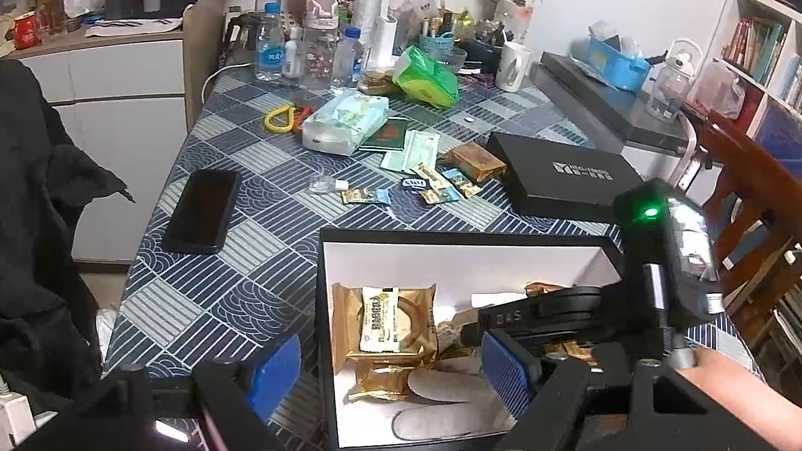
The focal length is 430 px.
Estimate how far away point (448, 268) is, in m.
0.416
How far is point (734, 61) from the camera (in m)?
1.267
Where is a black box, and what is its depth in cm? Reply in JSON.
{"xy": [552, 179], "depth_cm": 66.5}
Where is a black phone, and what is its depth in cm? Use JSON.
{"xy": [197, 228], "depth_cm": 48.6}
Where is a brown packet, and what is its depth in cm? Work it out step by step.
Location: (470, 156)
Edge pixels: (454, 148), (495, 176)
Apparent span = √((495 - 454)² + (176 - 148)²) = 50 px
True span ≈ 8.3 cm
Distance from the camera = focal length · true span / apparent span = 430 · 8.3 / 50 = 71.4 cm
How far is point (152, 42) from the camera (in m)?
0.770
